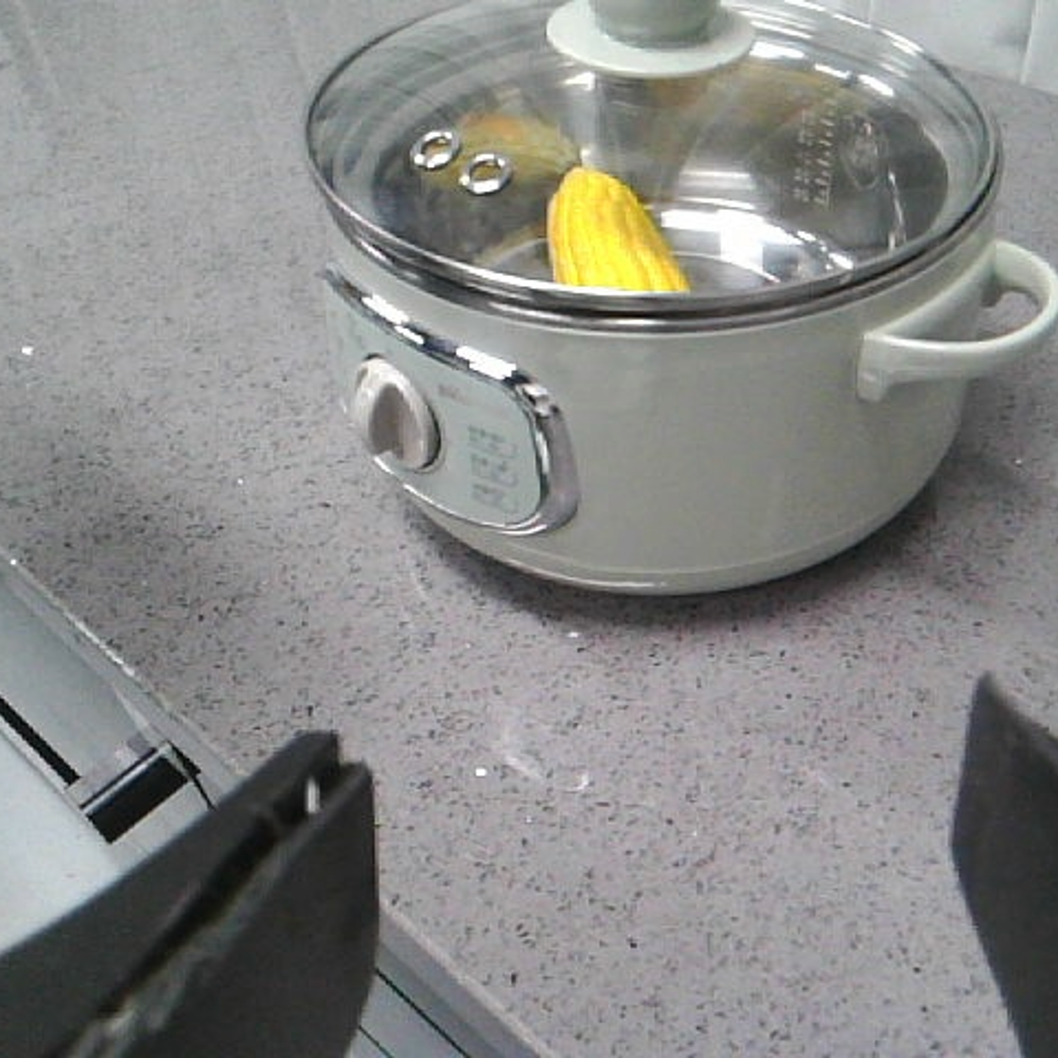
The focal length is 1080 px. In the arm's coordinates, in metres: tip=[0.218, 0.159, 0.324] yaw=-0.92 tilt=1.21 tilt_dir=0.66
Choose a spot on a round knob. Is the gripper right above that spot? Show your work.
Round knob: at (391, 417)
Spot straight below the gripper: below the image
Offset right in the image ~ -0.088 m
Offset up in the image ~ 0.221 m
Image right, in the arm's axes = (cos(yaw), sin(yaw)) = (cos(-0.92), sin(-0.92)) = (0.606, -0.796)
Image up, in the arm's axes = (-sin(yaw), cos(yaw)) = (0.796, 0.606)
Move = offset right * image right + offset up * image up = -0.088 * (0.606, -0.796) + 0.221 * (0.796, 0.606) = (0.123, 0.204) m
Goal = tip + move = (0.218, 0.159) + (0.123, 0.204) = (0.341, 0.363) m
Length of the move = sqrt(0.123**2 + 0.204**2) = 0.238 m
Lined up (within 0.02 m)? 0.238 >= 0.02, so no
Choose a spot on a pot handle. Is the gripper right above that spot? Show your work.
Pot handle: at (891, 358)
Spot straight below the gripper: below the image
Offset right in the image ~ 0.069 m
Offset up in the image ~ 0.203 m
Image right, in the arm's axes = (cos(yaw), sin(yaw)) = (cos(-0.92), sin(-0.92)) = (0.606, -0.796)
Image up, in the arm's axes = (-sin(yaw), cos(yaw)) = (0.796, 0.606)
Move = offset right * image right + offset up * image up = 0.069 * (0.606, -0.796) + 0.203 * (0.796, 0.606) = (0.203, 0.068) m
Goal = tip + move = (0.218, 0.159) + (0.203, 0.068) = (0.421, 0.227) m
Length of the move = sqrt(0.203**2 + 0.068**2) = 0.214 m
Lined up (within 0.02 m)? 0.214 >= 0.02, so no
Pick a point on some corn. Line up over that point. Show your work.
Corn: at (607, 241)
Spot straight below the gripper: below the image
Offset right in the image ~ -0.018 m
Offset up in the image ~ 0.309 m
Image right, in the arm's axes = (cos(yaw), sin(yaw)) = (cos(-0.92), sin(-0.92)) = (0.606, -0.796)
Image up, in the arm's axes = (-sin(yaw), cos(yaw)) = (0.796, 0.606)
Move = offset right * image right + offset up * image up = -0.018 * (0.606, -0.796) + 0.309 * (0.796, 0.606) = (0.235, 0.202) m
Goal = tip + move = (0.218, 0.159) + (0.235, 0.202) = (0.453, 0.361) m
Length of the move = sqrt(0.235**2 + 0.202**2) = 0.310 m
Lined up already (within 0.02 m)? 0.310 >= 0.02, so no
